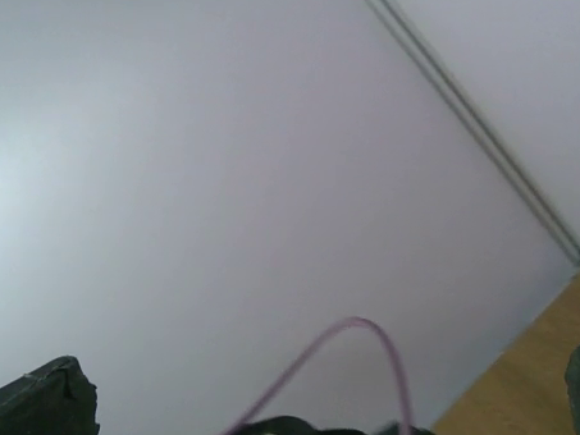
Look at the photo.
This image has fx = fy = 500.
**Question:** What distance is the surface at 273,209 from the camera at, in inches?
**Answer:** Somewhere near 31 inches.

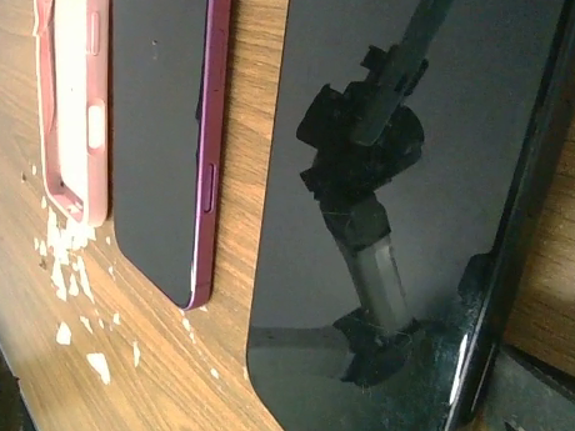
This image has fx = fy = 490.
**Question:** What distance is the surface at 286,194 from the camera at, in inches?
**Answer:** Somewhere near 5 inches.

